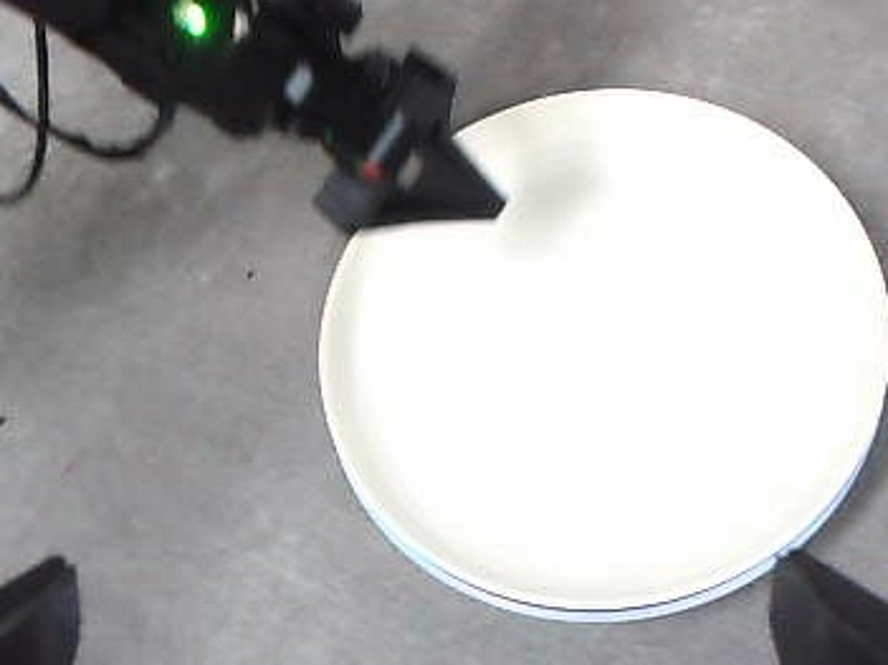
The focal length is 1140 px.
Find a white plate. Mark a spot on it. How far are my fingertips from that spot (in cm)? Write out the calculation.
Where the fingertips would meet: at (433, 591), depth ≈ 12.3 cm
White plate: at (603, 398), depth ≈ 42.0 cm
Forward = object depth - fingertip depth = 42.0 - 12.3 = 29.7 cm
Right of the fingertips ≈ 6.5 cm
Down from the fingertips ≈ 0.0 cm
Straight-line distance = √(forward² + right² + down²) = √(29.7² + 6.5² + 0.0²) = 30.4 cm
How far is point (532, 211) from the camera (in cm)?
46.1
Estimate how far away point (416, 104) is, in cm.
39.5
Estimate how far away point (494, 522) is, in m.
0.40
